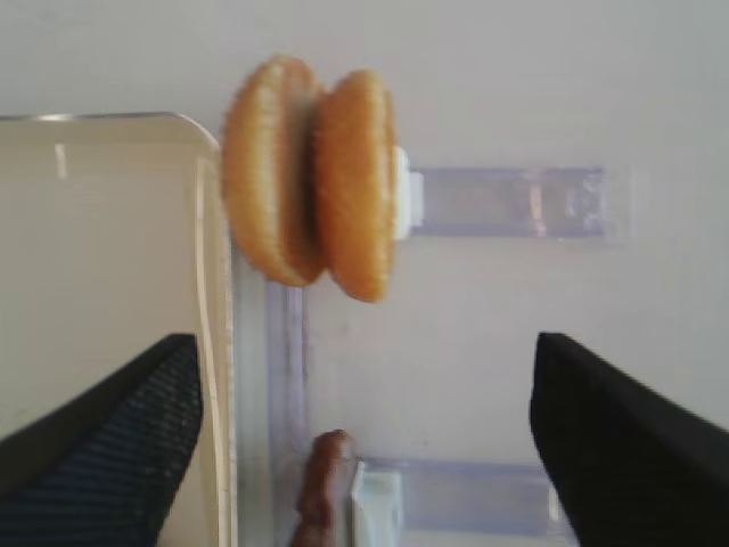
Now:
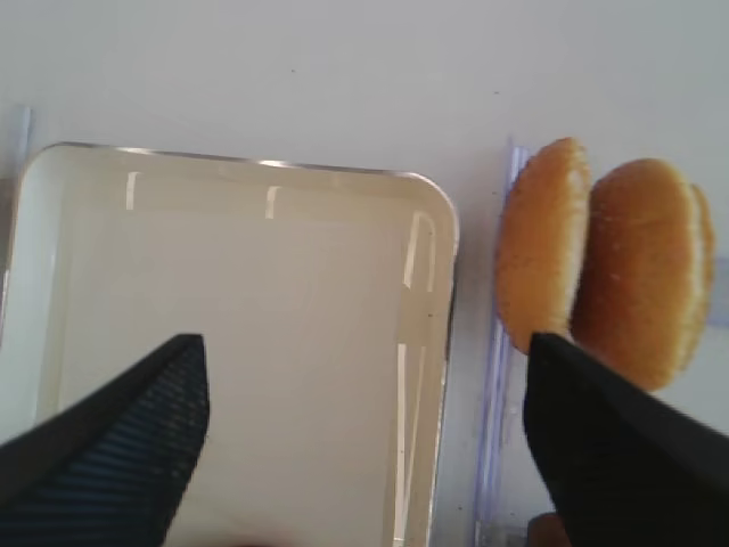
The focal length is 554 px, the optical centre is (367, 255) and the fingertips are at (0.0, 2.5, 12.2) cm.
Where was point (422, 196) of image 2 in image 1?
[194, 137]
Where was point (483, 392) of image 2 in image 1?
[282, 329]
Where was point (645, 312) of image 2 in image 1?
[344, 222]
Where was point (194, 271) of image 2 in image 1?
out of view
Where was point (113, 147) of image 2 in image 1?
out of view
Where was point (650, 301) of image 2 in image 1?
[347, 210]
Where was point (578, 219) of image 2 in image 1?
[266, 135]
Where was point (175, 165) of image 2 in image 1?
out of view
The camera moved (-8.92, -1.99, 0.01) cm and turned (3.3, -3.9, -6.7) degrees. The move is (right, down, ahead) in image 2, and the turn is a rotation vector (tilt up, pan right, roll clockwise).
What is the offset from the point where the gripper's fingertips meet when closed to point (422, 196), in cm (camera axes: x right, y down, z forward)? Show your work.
Match in image 1: (194, 137)
Lens distortion: small
Without the rotation = (194, 137) rotated by (-3.3, 3.9, 6.7) degrees = (249, 155)
Shift in x = 249 − 422 = -173 px
Pixels from centre = 249 − 367 = -118 px
Depth = (focal length × move right − pixels from centre × move ahead) ÷ shift = (554 × (-8.92) − (-118) × 0.01) ÷ (-173) = (-4941.68 − (-1.18)) ÷ (-173) = -4940.5 ÷ (-173) = 28.6 cm
Right of the camera = (x − centre x) × depth ÷ focal length = (422 − 367) × 28.6 ÷ 554 = 2.8 cm
Down from the camera = (y − centre y) × depth ÷ focal length = (196 − 255) × 28.6 ÷ 554 = -3.0 cm
Offset = (right, down, depth) − fingertips = (2.8, -3.0, 28.6) − (0.0, 2.5, 12.2) = (2.8, -5.5, 16.4) cm
If I closed now, would that point be between the fingertips? no
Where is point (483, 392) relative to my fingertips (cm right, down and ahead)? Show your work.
Match in image 1: (282, 329)
Lens distortion: small
Without the rotation = (282, 329) rotated by (-3.3, 3.9, 6.7) degrees = (310, 353)
Shift in x = 310 − 483 = -173 px
Pixels from centre = 310 − 367 = -57 px
Depth = (focal length × move right − pixels from centre × move ahead) ÷ shift = (554 × (-8.92) − (-57) × 0.01) ÷ (-173) = (-4941.68 − (-0.57)) ÷ (-173) = -4941.11 ÷ (-173) = 28.6 cm
Right of the camera = (x − centre x) × depth ÷ focal length = (483 − 367) × 28.6 ÷ 554 = 6.0 cm
Down from the camera = (y − centre y) × depth ÷ focal length = (392 − 255) × 28.6 ÷ 554 = 7.1 cm
Offset = (right, down, depth) − fingertips = (6.0, 7.1, 28.6) − (0.0, 2.5, 12.2) = (6.0, 4.6, 16.4) cm
If I closed now, would that point be between the fingertips? no
